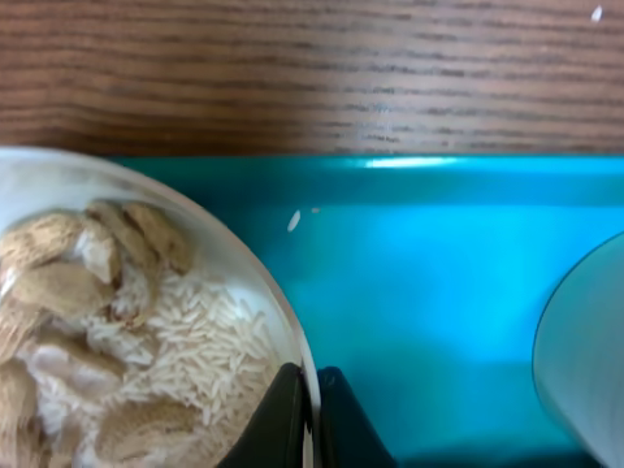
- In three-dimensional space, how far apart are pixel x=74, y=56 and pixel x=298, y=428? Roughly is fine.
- Best guess: 11cm.
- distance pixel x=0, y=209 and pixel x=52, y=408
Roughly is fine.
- 6cm
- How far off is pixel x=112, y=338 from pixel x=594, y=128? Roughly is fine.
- Approximately 15cm.
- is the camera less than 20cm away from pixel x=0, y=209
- yes
